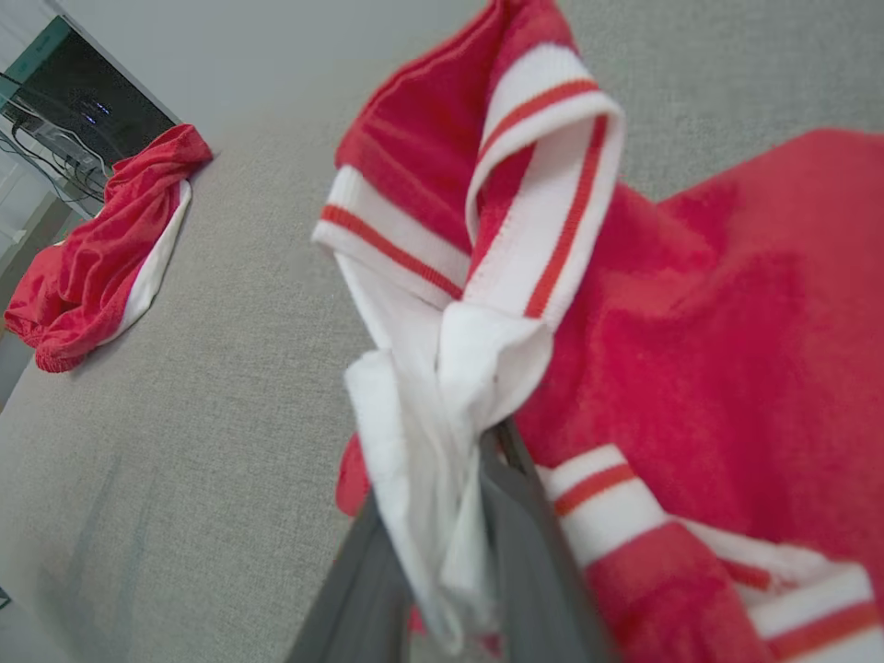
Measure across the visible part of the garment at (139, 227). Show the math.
True size: about 22.9 cm
Edges: (35, 348), (208, 148)
Size in the image = sqrt((208 - 35)^2 + (348 - 148)^2) = 264 px
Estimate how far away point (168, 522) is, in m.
0.22
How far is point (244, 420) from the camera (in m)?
0.22
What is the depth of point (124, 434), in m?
0.27
